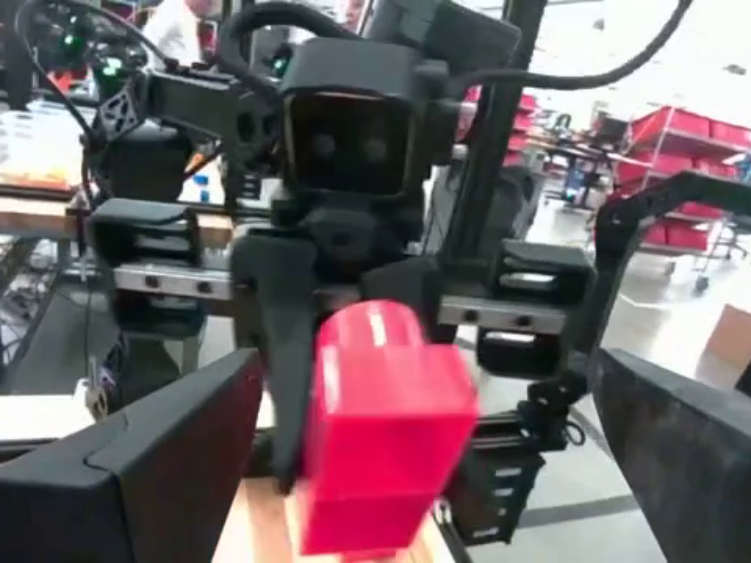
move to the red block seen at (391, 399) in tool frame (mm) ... 9 to the left / 1 down / 9 back
